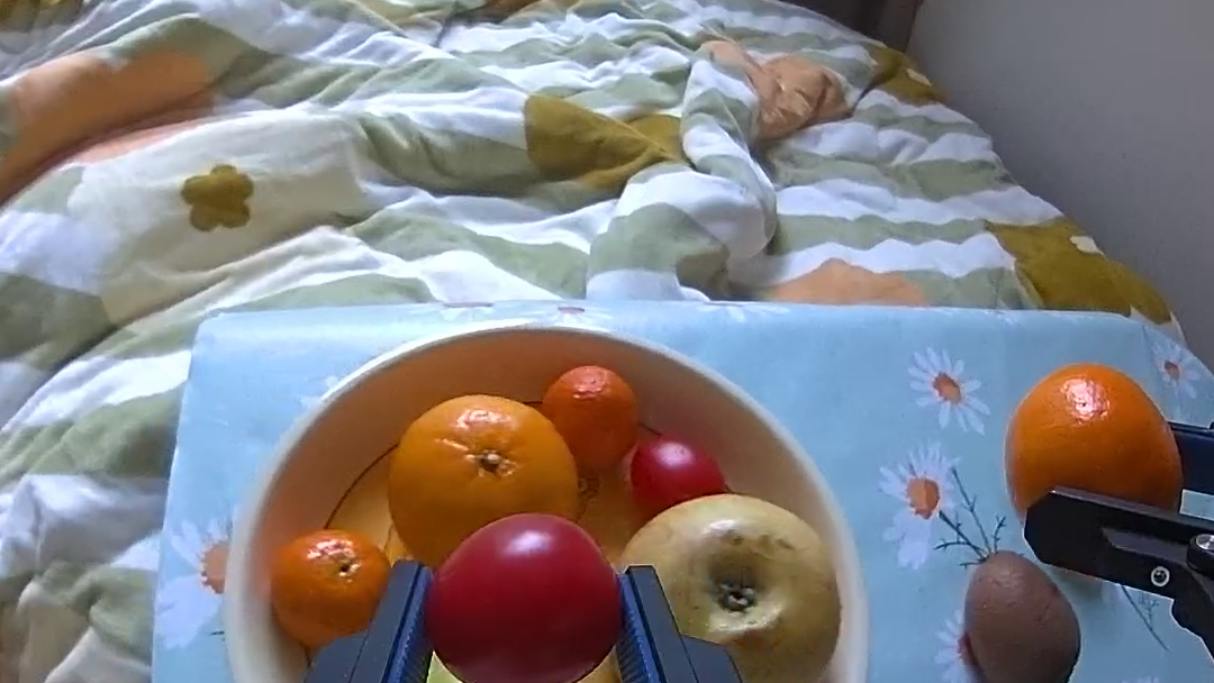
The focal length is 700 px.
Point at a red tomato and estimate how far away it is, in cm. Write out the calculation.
Pixel: (521, 609)
Edges: (444, 664), (601, 552)
Size in the image = √((601 − 444)² + (664 − 552)²) = 193 px
Physical size ≈ 3.1 cm
Depth = focal length × physical size ÷ size in the image = 700 × 3.1 ÷ 193 = 11.2 cm
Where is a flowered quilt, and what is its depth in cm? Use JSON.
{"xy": [721, 131], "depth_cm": 66.3}
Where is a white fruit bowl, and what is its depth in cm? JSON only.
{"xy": [352, 431], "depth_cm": 23.2}
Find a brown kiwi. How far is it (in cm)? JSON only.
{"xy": [1021, 629], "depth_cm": 20.6}
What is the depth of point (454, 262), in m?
0.541
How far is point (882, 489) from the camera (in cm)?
27.4
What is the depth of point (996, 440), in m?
0.298
